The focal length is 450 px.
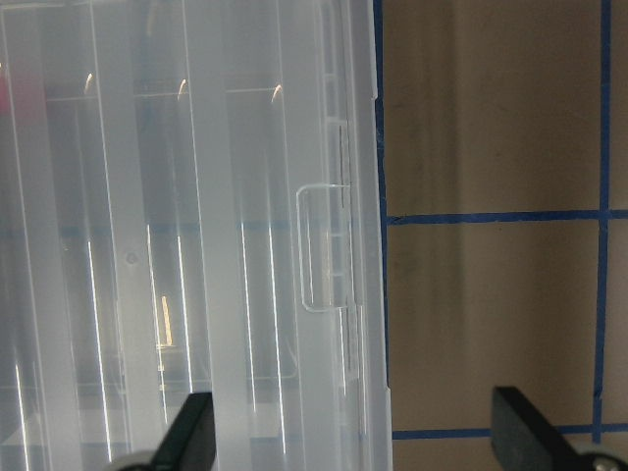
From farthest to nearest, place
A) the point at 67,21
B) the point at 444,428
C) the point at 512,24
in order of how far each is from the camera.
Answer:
1. the point at 444,428
2. the point at 512,24
3. the point at 67,21

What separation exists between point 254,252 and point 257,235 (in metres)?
0.017

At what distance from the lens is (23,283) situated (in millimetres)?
449

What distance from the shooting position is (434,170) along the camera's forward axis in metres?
0.480

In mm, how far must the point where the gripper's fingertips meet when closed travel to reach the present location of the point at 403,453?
405

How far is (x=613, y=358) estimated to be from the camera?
0.498 metres

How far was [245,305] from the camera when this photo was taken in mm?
456

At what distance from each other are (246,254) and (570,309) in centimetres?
35.4

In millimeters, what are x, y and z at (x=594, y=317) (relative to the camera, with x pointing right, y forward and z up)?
(299, 494, -93)

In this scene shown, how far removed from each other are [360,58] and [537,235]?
31.0 cm

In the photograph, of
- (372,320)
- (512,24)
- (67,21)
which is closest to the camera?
(372,320)

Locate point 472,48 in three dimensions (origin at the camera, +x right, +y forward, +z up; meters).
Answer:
(0.158, 0.468, 0.190)

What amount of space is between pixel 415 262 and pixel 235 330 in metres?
0.202

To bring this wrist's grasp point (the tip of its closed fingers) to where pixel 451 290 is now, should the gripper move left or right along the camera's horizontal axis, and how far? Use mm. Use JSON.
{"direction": "right", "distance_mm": 132}

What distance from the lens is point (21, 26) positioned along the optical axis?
1.387 feet

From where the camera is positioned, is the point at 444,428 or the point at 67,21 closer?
the point at 67,21

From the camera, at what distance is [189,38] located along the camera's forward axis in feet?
1.433

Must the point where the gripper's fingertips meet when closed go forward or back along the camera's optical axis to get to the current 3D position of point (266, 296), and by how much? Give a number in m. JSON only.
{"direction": "forward", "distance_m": 0.293}

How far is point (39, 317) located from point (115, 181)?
158 millimetres

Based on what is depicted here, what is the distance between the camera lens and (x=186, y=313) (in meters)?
0.460

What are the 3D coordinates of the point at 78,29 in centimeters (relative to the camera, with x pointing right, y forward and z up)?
(-23.0, 43.1, 19.4)

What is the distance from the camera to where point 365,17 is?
28.3cm

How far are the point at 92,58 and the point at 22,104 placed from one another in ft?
0.263

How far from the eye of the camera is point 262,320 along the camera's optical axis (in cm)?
45.5

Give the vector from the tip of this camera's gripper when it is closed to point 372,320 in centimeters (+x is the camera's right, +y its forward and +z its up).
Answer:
(2.4, 13.8, 0.2)

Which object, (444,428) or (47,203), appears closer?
(47,203)

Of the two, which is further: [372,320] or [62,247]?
[62,247]
